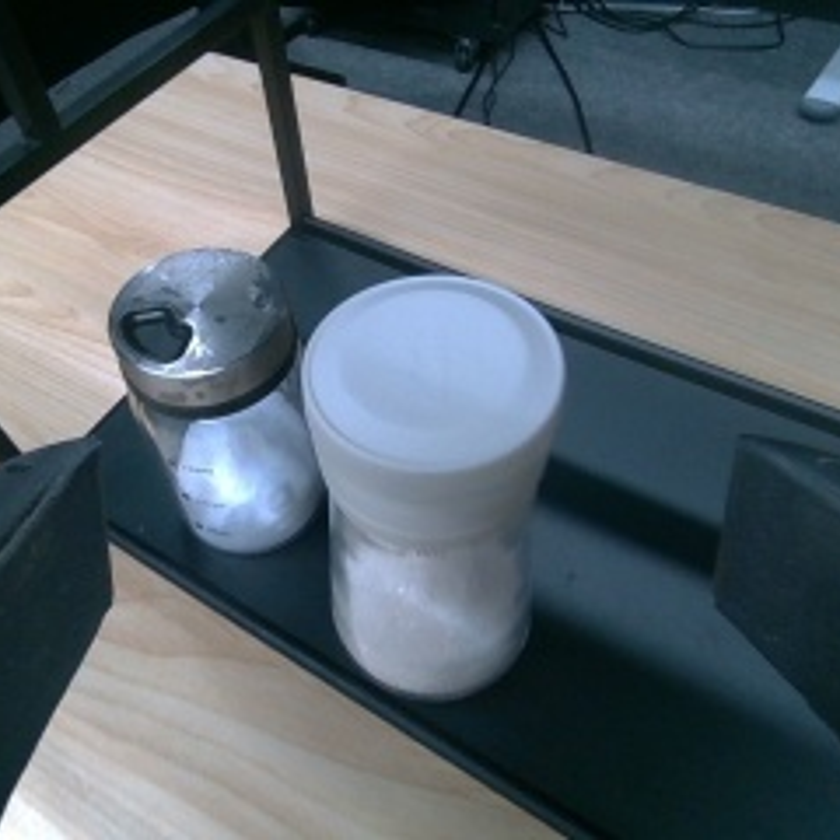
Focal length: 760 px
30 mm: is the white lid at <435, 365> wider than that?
Yes.

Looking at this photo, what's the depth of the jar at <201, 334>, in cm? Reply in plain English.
The jar at <201, 334> has a depth from the camera of 21.7 cm.

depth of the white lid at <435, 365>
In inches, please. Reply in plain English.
The white lid at <435, 365> appears at a camera distance of 6.3 in.

